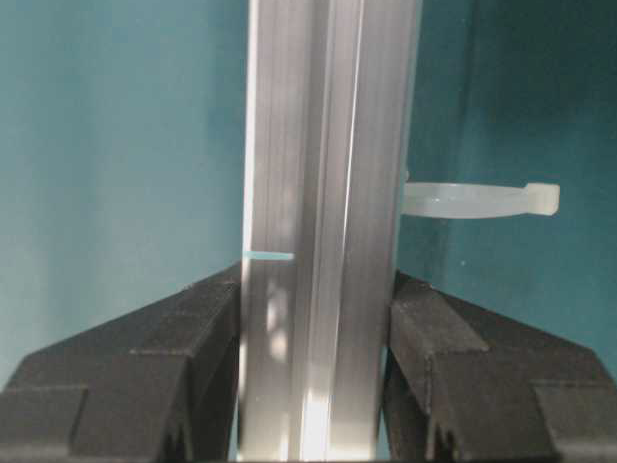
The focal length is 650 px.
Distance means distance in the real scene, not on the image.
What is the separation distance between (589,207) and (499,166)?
1.45 inches

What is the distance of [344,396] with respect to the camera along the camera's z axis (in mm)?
122

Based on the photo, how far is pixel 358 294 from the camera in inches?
4.66

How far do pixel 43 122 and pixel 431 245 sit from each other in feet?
0.458

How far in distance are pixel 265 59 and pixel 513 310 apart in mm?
166

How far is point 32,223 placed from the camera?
0.224 m

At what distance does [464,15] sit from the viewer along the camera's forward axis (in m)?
0.211

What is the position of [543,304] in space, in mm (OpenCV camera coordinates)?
(87, 27, 243)

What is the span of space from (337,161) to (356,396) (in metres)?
0.044

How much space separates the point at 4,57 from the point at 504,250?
0.181m

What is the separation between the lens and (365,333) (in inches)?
4.71

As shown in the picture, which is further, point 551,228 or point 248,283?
point 551,228

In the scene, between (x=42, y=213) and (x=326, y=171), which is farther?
(x=42, y=213)

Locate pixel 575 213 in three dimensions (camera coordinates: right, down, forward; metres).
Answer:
(0.095, -0.006, 0.233)

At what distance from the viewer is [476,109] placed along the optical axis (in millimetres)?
221

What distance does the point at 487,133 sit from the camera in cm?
22.4

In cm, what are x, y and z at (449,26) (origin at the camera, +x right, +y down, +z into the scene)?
(4.6, -6.6, 21.2)

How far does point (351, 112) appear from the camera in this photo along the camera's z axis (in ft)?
0.370

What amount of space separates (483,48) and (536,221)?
0.210ft

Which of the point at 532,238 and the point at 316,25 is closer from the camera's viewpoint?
the point at 316,25

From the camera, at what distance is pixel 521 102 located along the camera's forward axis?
22.1cm
